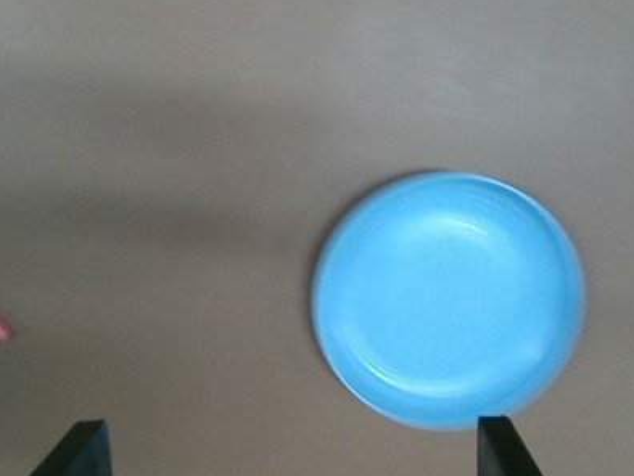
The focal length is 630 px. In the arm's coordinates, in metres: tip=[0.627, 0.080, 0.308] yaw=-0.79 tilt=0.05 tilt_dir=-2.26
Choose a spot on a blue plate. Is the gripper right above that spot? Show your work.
Blue plate: pixel (449, 282)
Spot straight below the gripper: (315, 211)
Error right in the image ≈ 0.101 m
Error up in the image ≈ -0.055 m
Image right, in the arm's axes = (cos(yaw), sin(yaw)) = (cos(-0.79), sin(-0.79)) = (0.704, -0.710)
Image up, in the arm's axes = (-sin(yaw), cos(yaw)) = (0.710, 0.704)
Move = error right × image right + error up × image up = 0.101 × (0.704, -0.710) + (-0.055) × (0.710, 0.704) = (0.032, -0.110) m
Goal = tip + move = (0.627, 0.080) + (0.032, -0.110) = (0.659, -0.030) m
Length of the move = √(0.032² + (-0.110)²) = 0.115 m
Lined up (within 0.02 m)? 0.115 ≥ 0.02, so no
